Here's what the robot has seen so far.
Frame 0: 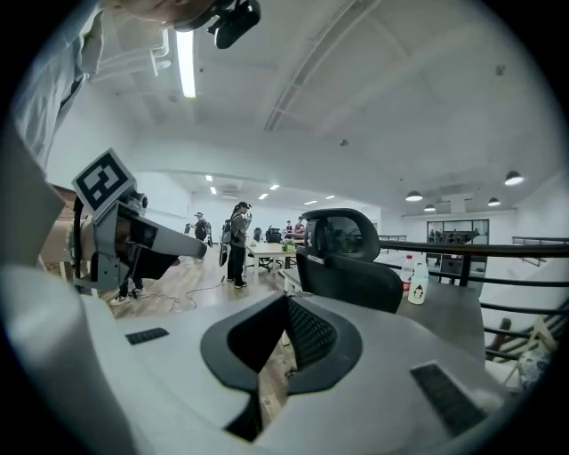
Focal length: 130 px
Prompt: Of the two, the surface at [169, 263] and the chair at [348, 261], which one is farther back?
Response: the chair at [348, 261]

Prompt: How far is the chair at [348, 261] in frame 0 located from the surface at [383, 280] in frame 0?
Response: Roughly 0.10 m in a straight line.

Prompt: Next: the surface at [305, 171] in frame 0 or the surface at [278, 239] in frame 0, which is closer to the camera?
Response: the surface at [305, 171] in frame 0

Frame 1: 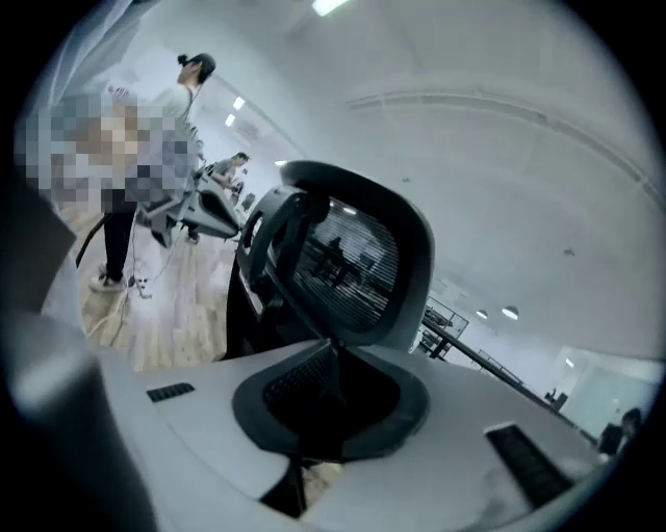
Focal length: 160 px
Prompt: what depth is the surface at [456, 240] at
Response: I'd say 3.10 m.

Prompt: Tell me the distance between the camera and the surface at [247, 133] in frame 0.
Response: Approximately 2.27 m.

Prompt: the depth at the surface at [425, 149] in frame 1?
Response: Maybe 1.93 m.

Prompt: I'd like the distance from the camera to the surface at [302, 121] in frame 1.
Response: Somewhere near 1.74 m.

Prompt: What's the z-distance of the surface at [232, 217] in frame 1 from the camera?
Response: Somewhere near 0.25 m.

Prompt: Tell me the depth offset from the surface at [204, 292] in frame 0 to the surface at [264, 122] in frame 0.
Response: by 0.42 m

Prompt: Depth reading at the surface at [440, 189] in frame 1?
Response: 2.33 m or so.

